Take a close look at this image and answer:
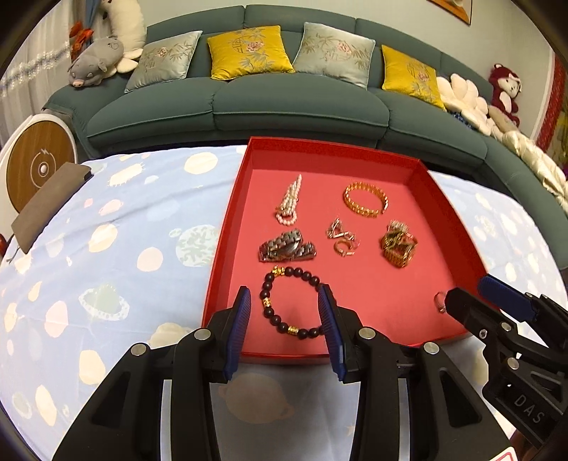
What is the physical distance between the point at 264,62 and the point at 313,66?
25.5cm

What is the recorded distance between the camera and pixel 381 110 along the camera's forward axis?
2.346ft

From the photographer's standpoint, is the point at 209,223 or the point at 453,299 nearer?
the point at 453,299

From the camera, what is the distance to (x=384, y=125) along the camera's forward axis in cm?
73.8

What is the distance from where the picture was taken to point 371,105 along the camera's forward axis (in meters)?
0.71

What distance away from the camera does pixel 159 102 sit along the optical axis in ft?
2.16

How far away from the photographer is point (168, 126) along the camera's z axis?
70.2cm

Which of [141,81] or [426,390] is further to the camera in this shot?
[141,81]

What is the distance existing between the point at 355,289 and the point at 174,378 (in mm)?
160

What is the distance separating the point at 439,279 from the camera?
190mm

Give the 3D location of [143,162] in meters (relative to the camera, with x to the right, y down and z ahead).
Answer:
(-0.236, -0.126, 0.295)

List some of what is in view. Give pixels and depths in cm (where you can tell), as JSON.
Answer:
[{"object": "dark bead bracelet", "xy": [293, 301]}, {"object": "red tray", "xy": [227, 227], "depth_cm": 16.7}, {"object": "small ring", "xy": [439, 301]}]

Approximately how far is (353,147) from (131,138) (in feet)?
3.09

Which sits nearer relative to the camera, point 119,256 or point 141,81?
point 119,256

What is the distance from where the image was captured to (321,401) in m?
0.12

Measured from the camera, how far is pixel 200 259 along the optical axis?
192 mm

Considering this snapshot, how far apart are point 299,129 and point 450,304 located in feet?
2.63

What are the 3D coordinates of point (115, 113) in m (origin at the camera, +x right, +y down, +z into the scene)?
(-0.754, -0.558, 0.639)
